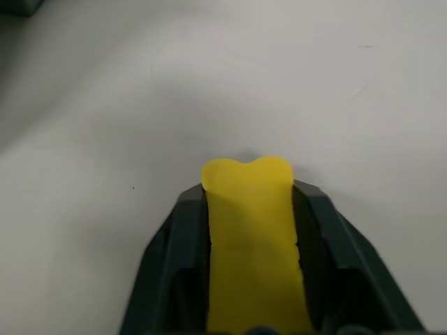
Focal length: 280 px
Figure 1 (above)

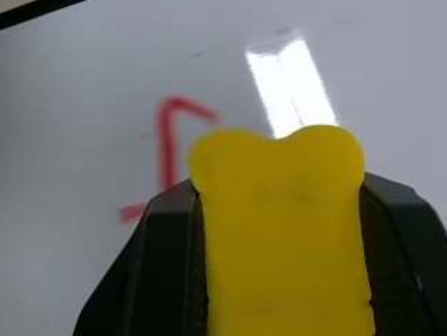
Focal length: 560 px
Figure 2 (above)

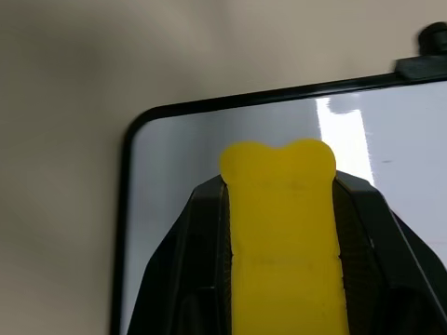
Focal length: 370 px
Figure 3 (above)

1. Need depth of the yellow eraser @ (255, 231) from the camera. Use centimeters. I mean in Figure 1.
8.3 centimetres
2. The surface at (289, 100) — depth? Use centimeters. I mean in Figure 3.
11.9 centimetres
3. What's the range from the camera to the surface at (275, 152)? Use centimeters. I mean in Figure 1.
11.7 centimetres
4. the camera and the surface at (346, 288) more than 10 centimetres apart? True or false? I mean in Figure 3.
false
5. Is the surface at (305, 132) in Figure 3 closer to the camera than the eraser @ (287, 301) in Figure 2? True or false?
false
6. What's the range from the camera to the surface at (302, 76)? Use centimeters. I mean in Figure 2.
12.3 centimetres
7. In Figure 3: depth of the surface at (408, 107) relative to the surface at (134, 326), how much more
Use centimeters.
5.2 centimetres
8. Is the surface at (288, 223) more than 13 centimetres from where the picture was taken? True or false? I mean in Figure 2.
false
